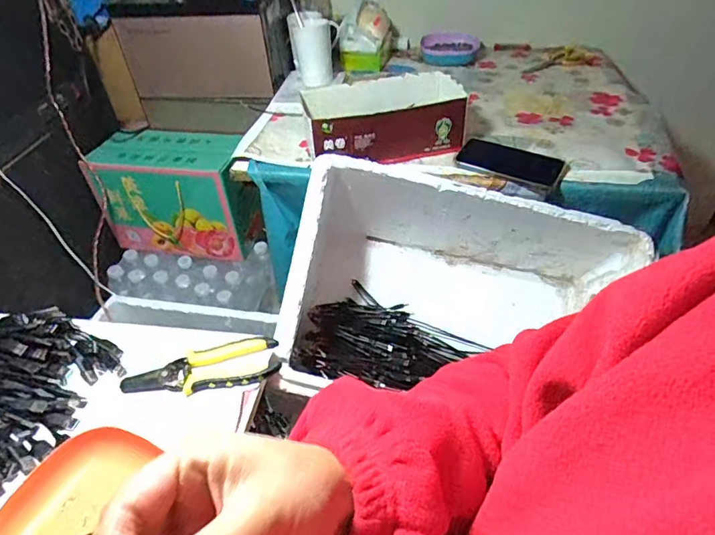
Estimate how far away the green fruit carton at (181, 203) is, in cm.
111.0
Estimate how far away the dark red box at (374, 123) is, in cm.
83.4
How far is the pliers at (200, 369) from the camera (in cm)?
53.6
